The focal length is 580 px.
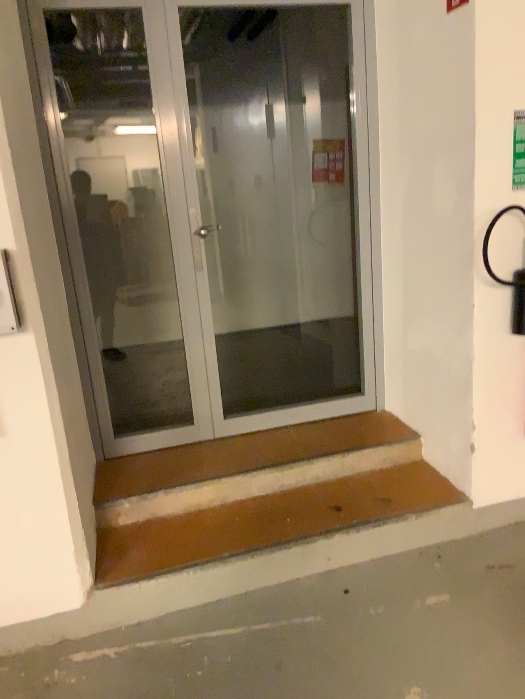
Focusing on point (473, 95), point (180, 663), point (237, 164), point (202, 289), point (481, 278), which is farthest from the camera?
point (237, 164)

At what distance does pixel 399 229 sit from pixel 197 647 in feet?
6.43

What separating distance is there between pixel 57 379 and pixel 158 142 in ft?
3.96

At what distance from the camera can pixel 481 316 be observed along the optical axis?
2275 mm

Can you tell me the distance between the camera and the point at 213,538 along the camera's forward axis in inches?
92.4

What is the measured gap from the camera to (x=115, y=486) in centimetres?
261

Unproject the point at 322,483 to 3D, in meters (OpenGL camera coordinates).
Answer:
(0.28, -0.65, -2.66)

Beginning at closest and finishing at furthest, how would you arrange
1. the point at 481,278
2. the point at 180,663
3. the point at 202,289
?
the point at 180,663, the point at 481,278, the point at 202,289

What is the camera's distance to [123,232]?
4730mm

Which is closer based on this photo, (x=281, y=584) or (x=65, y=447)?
(x=65, y=447)

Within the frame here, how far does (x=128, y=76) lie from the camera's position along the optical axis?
14.5 feet

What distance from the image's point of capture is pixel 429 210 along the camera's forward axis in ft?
8.05

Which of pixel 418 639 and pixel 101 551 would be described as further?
pixel 101 551

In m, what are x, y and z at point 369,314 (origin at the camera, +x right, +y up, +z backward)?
(0.55, 0.14, -2.94)

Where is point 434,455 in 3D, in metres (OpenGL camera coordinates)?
(0.81, -0.54, -2.72)

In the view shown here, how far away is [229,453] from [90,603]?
876 millimetres

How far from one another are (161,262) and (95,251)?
54 centimetres

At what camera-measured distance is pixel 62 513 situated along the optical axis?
6.53ft

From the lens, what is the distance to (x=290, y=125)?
191 inches

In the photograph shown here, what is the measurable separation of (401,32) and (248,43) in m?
2.54

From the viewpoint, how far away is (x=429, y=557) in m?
2.38

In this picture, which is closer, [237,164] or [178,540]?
[178,540]

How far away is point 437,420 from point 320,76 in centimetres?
337
